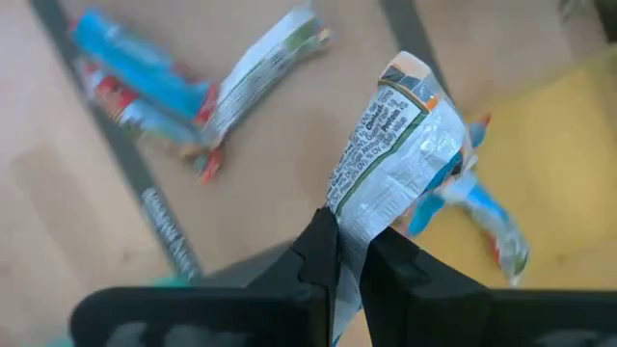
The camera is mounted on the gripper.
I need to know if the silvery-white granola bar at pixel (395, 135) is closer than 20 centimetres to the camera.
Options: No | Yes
Yes
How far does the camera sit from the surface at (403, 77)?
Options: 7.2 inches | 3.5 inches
3.5 inches
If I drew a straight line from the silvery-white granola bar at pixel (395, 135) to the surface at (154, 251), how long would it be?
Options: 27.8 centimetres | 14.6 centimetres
27.8 centimetres
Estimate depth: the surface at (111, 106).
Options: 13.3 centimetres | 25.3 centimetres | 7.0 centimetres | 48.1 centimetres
25.3 centimetres
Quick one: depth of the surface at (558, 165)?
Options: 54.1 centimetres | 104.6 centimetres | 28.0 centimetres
28.0 centimetres
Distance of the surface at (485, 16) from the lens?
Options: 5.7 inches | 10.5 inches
10.5 inches
